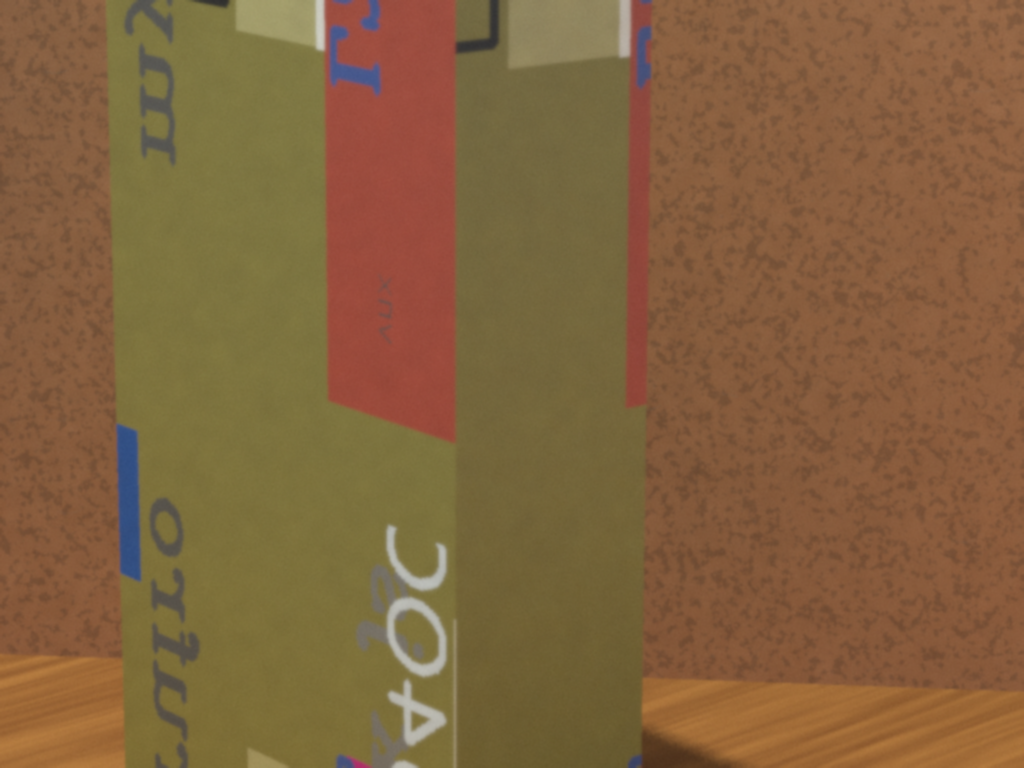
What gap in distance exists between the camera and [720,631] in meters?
0.624

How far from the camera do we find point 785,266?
60.6 cm

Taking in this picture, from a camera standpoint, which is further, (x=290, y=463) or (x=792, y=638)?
(x=792, y=638)

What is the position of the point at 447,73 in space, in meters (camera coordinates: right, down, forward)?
(-0.009, -0.043, 0.482)

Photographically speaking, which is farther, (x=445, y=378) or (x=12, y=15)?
(x=12, y=15)

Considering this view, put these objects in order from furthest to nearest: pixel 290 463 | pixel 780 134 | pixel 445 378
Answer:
pixel 780 134, pixel 290 463, pixel 445 378

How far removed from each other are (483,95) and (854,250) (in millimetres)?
137

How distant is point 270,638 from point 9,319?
0.111 m

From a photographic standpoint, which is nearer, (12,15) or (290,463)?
(290,463)

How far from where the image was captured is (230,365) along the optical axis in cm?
53.6

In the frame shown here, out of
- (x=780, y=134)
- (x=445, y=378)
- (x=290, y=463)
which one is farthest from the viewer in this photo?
(x=780, y=134)

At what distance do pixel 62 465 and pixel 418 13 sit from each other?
17.2 cm

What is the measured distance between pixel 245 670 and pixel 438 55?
0.115 m

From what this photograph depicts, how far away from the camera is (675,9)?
1.958 feet

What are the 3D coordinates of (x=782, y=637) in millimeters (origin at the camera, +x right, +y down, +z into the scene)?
(49, 46, 623)

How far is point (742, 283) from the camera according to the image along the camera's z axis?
0.607 m

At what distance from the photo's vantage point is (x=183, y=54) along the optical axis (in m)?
0.533

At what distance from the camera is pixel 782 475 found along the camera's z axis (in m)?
0.615

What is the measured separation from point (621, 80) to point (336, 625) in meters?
0.094

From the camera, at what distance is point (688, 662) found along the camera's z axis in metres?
0.626

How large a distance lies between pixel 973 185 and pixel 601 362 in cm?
11.7

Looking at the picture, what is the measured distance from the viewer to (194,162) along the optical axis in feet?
1.756

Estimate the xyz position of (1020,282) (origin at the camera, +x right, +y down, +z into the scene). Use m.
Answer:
(0.088, -0.018, 0.602)
